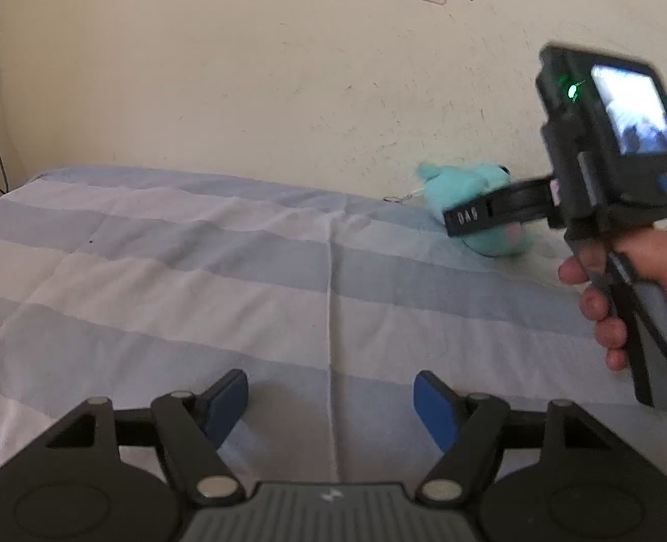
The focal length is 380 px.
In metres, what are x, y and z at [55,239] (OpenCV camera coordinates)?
(-0.180, -0.024, 0.199)

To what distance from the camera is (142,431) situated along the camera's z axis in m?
0.086

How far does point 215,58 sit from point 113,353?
370 mm

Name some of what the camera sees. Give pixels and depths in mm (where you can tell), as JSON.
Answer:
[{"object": "cream wall", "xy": [237, 63], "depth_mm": 378}, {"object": "bear", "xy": [459, 186]}]

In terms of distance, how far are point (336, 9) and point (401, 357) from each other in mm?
362

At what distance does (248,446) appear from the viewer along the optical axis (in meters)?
0.112

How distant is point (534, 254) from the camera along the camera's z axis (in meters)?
0.256

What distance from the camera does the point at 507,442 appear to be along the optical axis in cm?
8.8

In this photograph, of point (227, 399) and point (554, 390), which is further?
point (554, 390)

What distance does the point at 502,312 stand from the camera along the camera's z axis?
0.620 ft

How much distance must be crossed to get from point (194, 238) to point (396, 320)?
12.5cm

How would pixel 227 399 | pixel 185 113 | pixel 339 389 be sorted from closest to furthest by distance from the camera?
pixel 227 399, pixel 339 389, pixel 185 113

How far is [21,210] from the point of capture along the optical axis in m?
0.232

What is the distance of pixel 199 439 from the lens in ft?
0.250

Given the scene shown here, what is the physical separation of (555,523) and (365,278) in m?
0.162

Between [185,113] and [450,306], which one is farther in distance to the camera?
[185,113]

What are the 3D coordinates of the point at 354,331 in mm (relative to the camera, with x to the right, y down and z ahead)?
(9, 26, 164)

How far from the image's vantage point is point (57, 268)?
0.175 m
